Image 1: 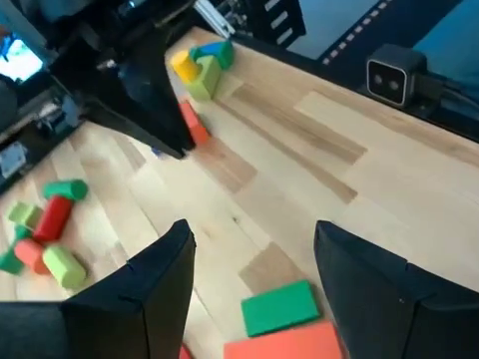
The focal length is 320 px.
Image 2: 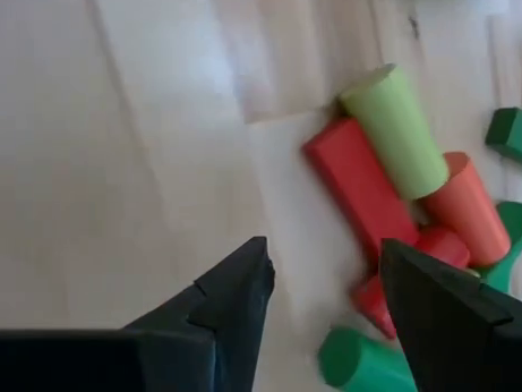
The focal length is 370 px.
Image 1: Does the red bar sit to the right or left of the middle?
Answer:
left
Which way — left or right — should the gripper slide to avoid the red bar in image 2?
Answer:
left
